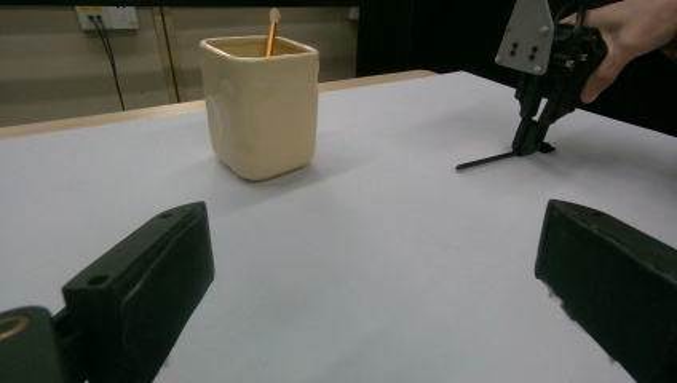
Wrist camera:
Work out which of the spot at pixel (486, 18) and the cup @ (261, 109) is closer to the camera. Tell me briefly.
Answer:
The nearer one is the cup @ (261, 109).
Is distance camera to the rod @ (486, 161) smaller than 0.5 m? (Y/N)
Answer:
Y
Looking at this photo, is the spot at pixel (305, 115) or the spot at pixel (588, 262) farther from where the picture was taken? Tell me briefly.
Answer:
The spot at pixel (305, 115) is further away.
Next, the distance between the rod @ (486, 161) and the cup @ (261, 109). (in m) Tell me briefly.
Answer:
Around 0.250 m, point to point.
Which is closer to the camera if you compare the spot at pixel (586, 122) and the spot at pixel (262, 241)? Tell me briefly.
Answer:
It's the spot at pixel (262, 241).
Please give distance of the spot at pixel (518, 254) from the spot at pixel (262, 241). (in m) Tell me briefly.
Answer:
It's about 0.193 m.
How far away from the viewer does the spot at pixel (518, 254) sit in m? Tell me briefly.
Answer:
0.262 m or so.
